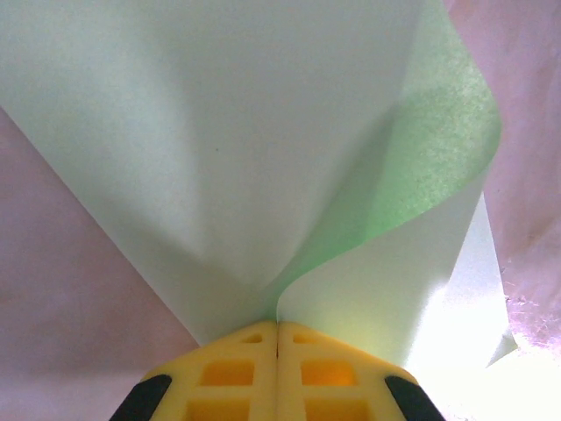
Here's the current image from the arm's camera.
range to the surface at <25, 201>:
6.4 cm
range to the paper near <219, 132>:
7.5 cm
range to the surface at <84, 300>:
7.3 cm
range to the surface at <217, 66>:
7.1 cm
